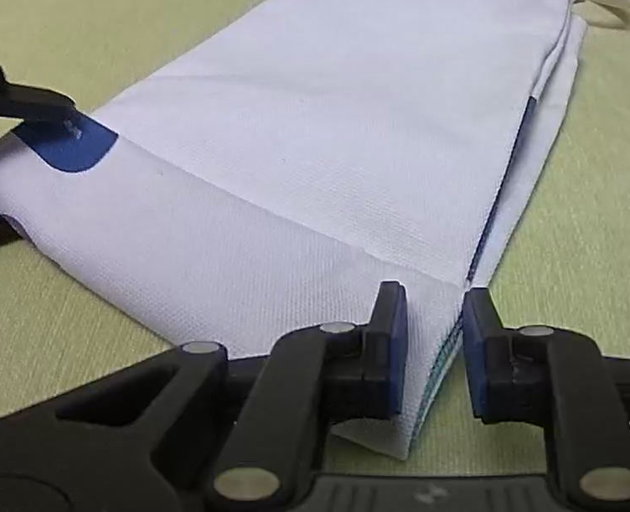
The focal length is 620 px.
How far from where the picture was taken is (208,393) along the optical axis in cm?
8.7

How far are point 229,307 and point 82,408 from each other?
82 mm

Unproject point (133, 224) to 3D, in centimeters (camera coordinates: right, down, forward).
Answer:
(-5.0, -0.7, 16.9)

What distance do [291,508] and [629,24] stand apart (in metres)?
0.432

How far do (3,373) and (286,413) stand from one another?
5.52 inches

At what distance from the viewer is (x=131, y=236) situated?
16.8cm

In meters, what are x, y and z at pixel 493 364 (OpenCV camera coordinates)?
(0.029, 0.019, 0.102)

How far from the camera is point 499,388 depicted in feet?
0.319

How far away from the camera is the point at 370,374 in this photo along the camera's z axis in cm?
9.7

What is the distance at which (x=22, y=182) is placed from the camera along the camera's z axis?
183 mm

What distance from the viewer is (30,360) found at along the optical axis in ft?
0.598

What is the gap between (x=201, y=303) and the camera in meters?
0.162

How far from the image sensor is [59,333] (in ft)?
0.605

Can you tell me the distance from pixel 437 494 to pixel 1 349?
168mm

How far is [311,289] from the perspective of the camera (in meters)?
0.156

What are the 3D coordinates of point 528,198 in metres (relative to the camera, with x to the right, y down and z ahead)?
(0.084, -0.022, 0.239)
